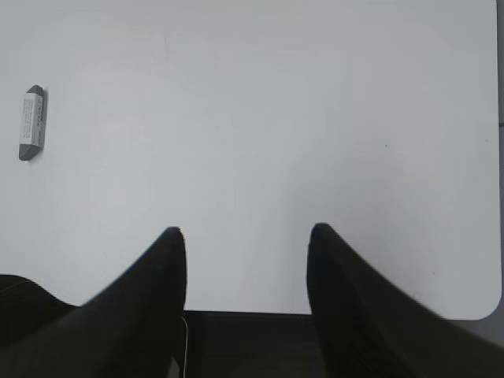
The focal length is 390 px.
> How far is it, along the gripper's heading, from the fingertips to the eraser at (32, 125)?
Around 219 mm to go.
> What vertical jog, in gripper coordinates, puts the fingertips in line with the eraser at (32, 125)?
You'd move 24 mm down.
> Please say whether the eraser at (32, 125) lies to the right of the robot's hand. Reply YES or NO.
NO
